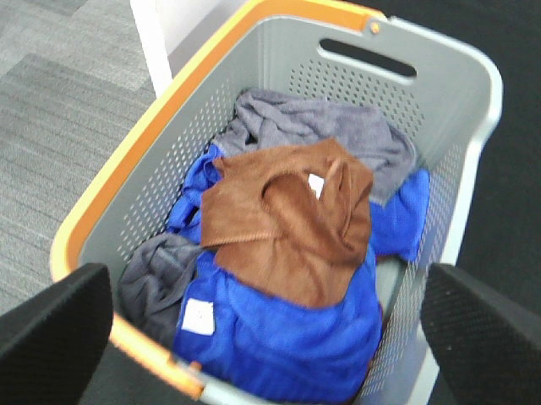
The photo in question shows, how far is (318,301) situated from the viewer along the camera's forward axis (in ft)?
1.249

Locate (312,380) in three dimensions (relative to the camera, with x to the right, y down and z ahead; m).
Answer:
(0.039, 0.177, 0.378)

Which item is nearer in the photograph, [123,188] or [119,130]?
[123,188]

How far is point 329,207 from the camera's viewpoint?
40.4 cm

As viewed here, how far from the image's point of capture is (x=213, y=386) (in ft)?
0.796

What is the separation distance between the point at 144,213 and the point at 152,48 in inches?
6.96

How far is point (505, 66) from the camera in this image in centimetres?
67.5

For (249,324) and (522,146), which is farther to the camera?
(522,146)

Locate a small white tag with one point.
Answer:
(316, 184)

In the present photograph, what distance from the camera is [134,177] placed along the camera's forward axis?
355mm

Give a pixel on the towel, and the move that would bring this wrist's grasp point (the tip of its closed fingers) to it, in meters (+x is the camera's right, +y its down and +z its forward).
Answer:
[287, 218], offset (0.017, 0.000, 0.258)

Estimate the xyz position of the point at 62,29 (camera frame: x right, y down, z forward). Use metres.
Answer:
(-0.893, -0.674, 1.825)

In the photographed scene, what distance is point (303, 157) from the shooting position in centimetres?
42.8

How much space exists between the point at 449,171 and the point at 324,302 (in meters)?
0.182

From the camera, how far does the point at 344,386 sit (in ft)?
1.243

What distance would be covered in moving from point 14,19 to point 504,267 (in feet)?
6.986

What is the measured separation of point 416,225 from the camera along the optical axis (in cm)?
44.8

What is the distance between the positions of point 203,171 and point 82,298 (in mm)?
375

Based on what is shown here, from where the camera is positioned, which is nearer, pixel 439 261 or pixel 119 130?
pixel 439 261
